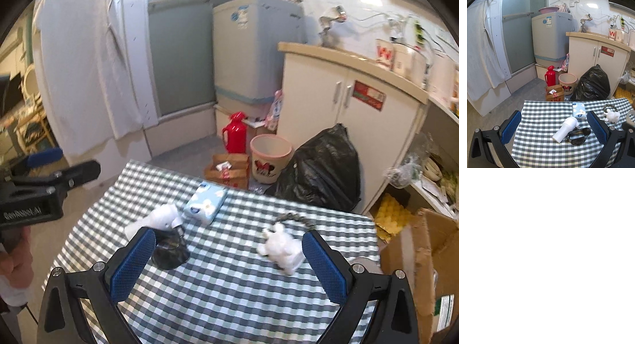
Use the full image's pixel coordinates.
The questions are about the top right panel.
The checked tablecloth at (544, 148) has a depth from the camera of 193 mm.
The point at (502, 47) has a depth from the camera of 815 mm.
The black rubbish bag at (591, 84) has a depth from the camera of 773 mm.
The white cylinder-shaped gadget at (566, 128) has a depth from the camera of 222 mm.
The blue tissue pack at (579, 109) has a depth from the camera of 291 mm.
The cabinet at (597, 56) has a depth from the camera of 729 mm.
